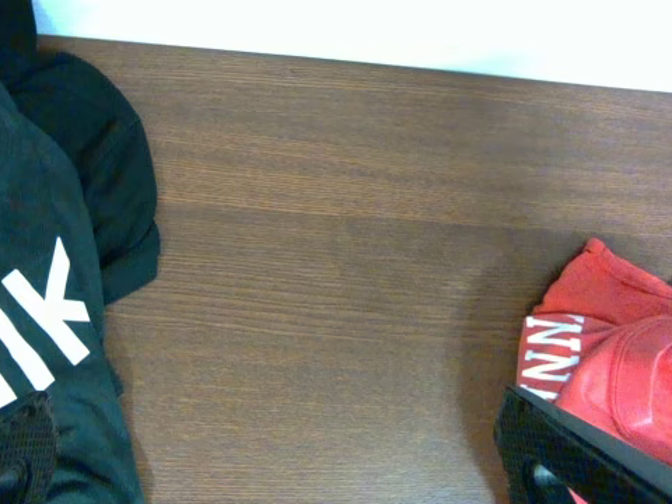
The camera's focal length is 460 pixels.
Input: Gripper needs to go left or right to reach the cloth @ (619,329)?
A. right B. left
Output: A
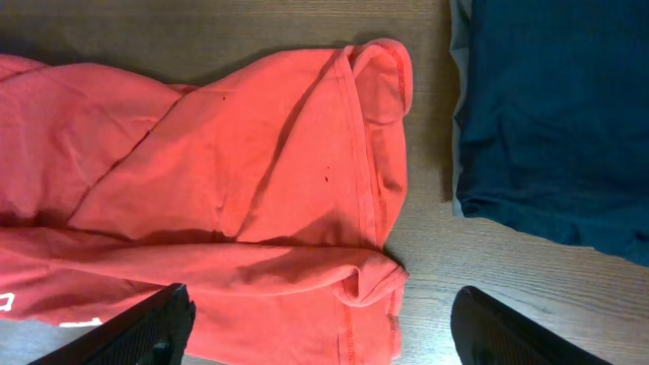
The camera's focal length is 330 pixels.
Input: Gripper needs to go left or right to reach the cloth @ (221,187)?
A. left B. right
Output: A
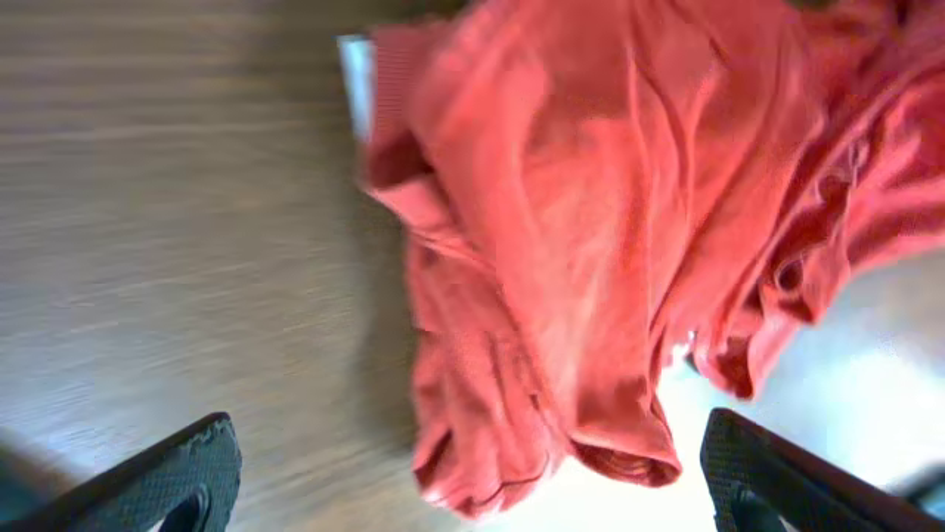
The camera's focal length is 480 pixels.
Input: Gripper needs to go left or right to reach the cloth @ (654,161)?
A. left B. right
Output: B
